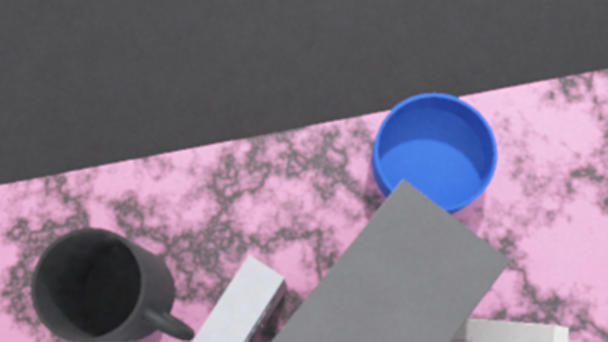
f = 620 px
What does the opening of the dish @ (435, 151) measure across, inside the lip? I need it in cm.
10 cm
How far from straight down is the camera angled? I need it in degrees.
15°
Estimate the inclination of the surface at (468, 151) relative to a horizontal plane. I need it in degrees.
0°
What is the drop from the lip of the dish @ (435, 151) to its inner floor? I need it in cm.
3 cm
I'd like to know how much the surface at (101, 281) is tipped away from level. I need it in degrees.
0°
